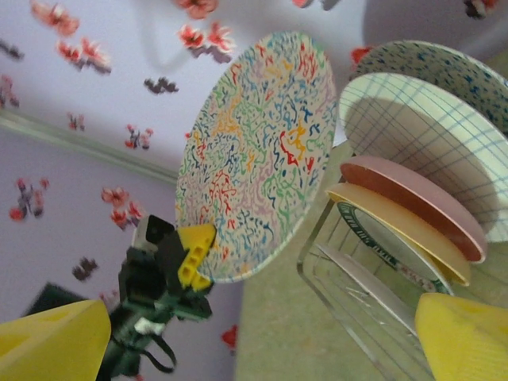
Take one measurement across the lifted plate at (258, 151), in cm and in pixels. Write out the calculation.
True span ~ 23.7 cm
Edges: (204, 274), (309, 37)
Apparent span = sqrt((309 - 204)**2 + (274 - 37)**2) = 259 px
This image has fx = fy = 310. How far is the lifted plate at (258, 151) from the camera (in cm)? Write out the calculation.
Depth = focal length * true span / apparent span = 310 * 23.7 / 259 = 28.4 cm
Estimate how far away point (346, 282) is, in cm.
56.9
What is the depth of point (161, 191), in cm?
90.5
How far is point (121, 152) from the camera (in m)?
0.84
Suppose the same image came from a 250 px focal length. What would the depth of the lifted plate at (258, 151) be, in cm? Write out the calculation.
Depth = focal length * true span / apparent span = 250 * 23.7 / 259 = 22.9 cm
